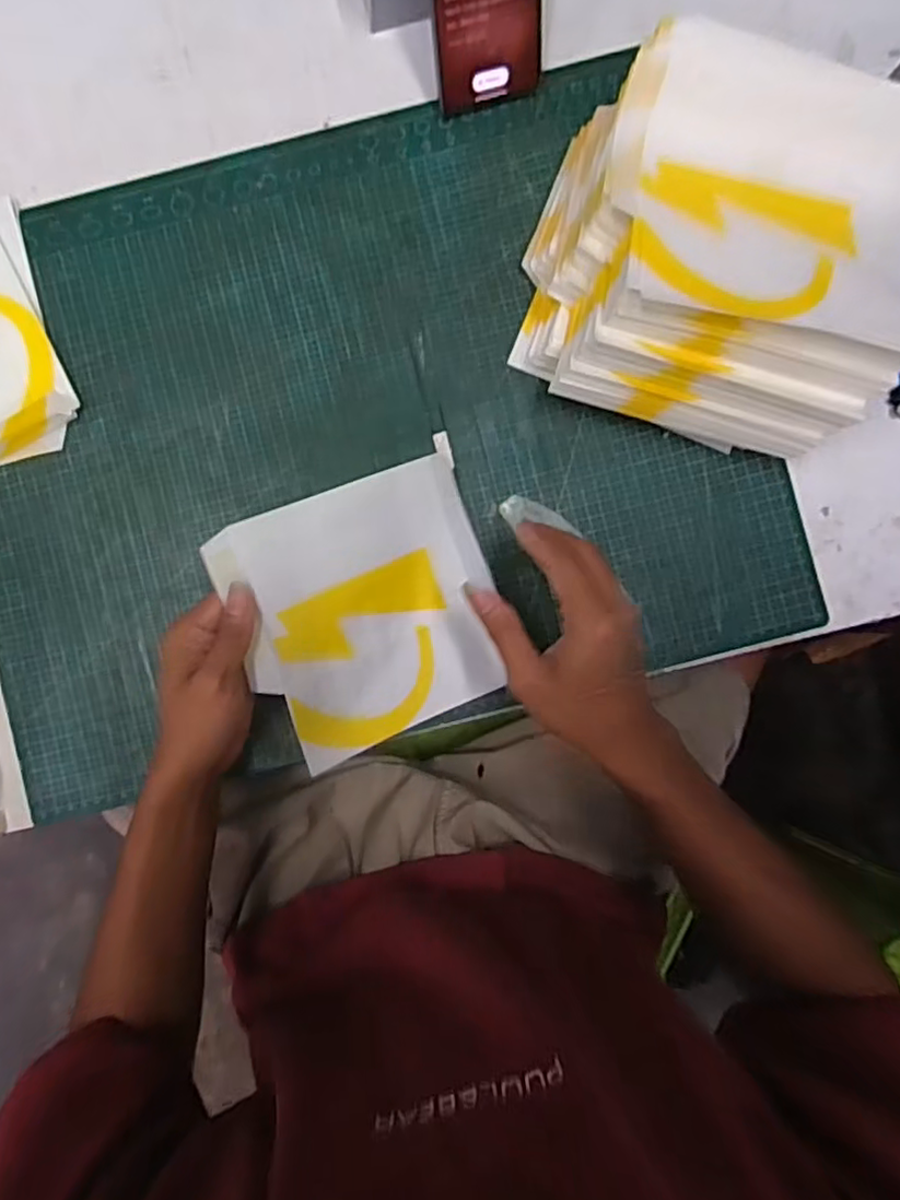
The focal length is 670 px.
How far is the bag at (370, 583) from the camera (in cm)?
45.5
